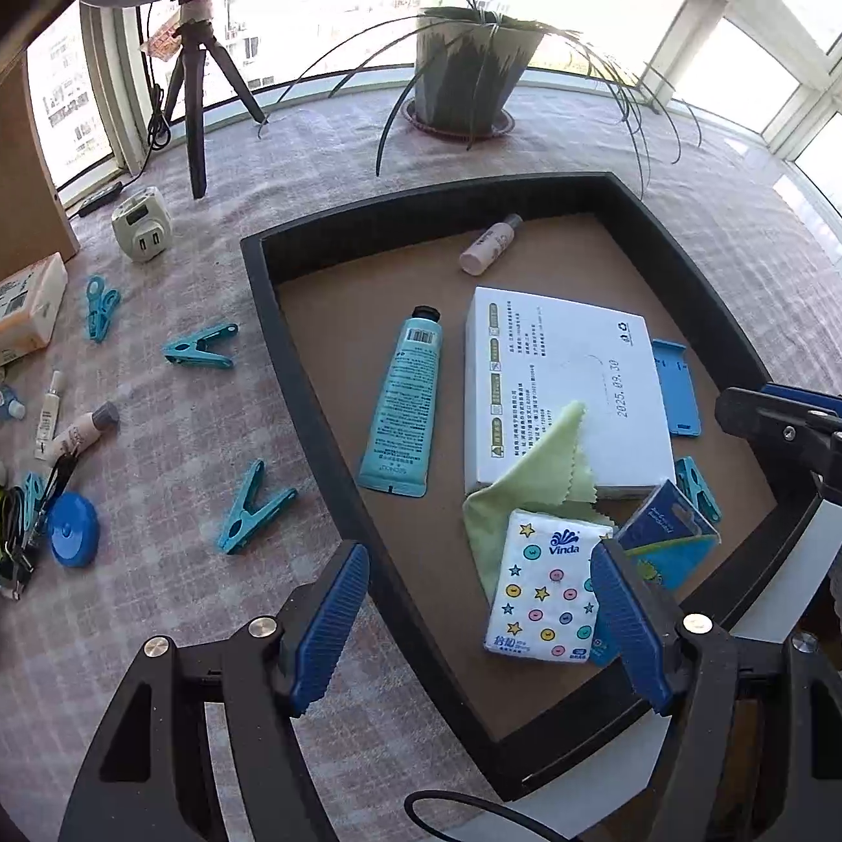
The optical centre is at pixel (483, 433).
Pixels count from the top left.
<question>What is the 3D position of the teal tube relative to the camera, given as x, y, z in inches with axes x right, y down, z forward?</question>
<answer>[-1.6, -0.5, 8.3]</answer>
